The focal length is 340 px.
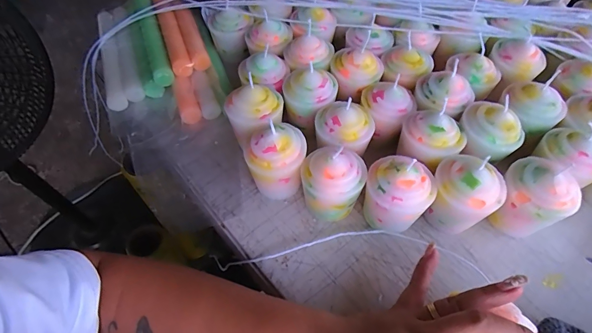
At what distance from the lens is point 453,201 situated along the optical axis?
28.9 centimetres

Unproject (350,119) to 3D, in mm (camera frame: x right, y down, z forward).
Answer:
(52, -45, 323)

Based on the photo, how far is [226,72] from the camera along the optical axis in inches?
18.49

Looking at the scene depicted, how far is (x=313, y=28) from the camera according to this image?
0.403 metres

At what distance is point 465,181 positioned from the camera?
28.2 centimetres

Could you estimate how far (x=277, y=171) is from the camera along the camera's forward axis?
30.3cm

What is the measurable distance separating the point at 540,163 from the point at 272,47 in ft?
0.970

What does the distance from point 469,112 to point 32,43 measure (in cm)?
71.1

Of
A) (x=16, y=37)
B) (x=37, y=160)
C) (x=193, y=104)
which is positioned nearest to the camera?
(x=193, y=104)

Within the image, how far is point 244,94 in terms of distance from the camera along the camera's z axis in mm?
331

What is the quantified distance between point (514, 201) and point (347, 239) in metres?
0.147

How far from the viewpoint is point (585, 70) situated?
1.196ft

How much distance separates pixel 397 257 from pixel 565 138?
18.8 centimetres

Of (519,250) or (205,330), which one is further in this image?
(519,250)

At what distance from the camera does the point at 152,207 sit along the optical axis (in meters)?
0.762

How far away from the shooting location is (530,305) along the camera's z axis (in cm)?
29.6

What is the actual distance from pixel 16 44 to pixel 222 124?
0.468 metres

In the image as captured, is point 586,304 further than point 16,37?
No

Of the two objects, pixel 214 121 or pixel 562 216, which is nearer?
pixel 562 216

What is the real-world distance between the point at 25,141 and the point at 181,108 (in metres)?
0.501

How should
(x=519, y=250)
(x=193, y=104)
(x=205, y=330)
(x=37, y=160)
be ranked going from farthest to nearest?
1. (x=37, y=160)
2. (x=193, y=104)
3. (x=519, y=250)
4. (x=205, y=330)

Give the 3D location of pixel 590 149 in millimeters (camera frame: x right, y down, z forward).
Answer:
(258, -15, 302)

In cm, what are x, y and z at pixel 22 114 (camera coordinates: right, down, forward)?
(-53.5, -10.1, 67.2)
